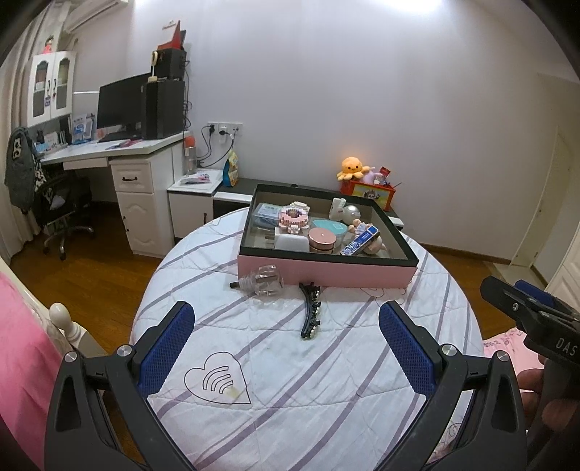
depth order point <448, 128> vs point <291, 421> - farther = point <448, 128>
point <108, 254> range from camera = 1.22 m
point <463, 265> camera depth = 1.67 m
